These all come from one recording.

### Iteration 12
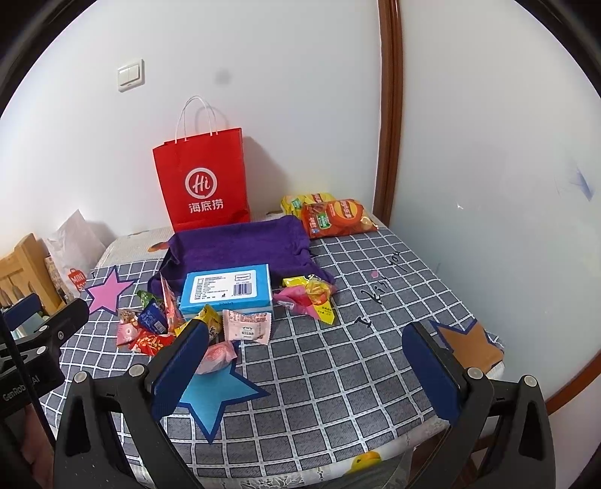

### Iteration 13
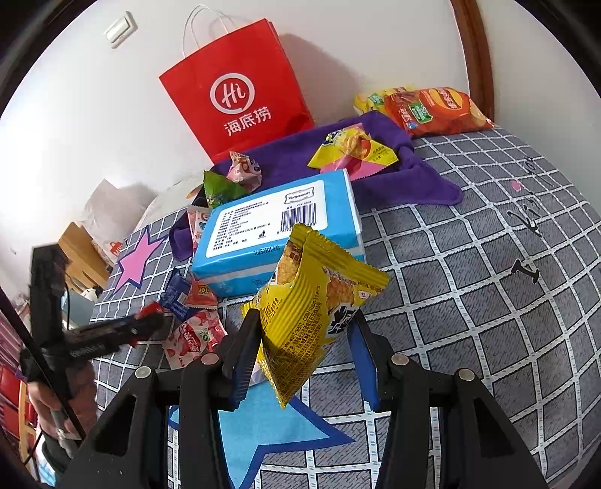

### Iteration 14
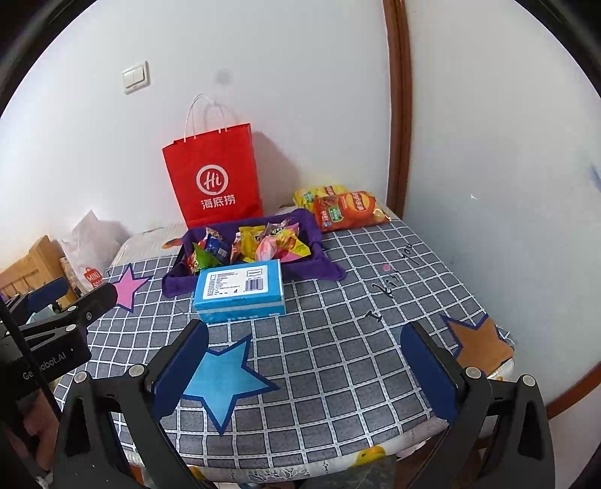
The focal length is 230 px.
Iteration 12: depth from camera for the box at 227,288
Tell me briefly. Looks like 36.2 cm.
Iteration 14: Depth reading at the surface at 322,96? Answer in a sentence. Its depth is about 56.2 cm.
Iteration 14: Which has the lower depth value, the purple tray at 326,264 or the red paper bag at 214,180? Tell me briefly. The purple tray, I think.
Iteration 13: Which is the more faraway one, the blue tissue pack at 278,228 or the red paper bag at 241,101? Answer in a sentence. The red paper bag is the farther one.
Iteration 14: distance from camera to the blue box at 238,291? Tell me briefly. Around 36.4 cm.
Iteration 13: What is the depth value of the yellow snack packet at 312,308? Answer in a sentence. I'd estimate 9.4 cm.
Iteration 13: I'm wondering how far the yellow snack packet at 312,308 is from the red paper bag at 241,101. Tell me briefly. approx 40.8 cm
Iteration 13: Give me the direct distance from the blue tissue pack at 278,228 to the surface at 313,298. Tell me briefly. Best guess: 10.1 cm.
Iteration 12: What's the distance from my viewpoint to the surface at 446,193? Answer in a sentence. The camera is 52.4 cm from the surface at 446,193.
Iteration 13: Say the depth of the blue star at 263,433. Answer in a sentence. I'd estimate 13.0 cm.
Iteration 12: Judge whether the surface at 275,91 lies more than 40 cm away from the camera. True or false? true
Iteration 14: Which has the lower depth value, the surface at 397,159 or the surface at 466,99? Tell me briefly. Looks like the surface at 466,99.
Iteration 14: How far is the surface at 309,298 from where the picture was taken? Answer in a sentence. The camera is 41.9 cm from the surface at 309,298.
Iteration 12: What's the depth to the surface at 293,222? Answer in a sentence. The depth is 58.1 cm.
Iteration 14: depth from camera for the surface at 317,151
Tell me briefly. Depth: 66.8 cm.
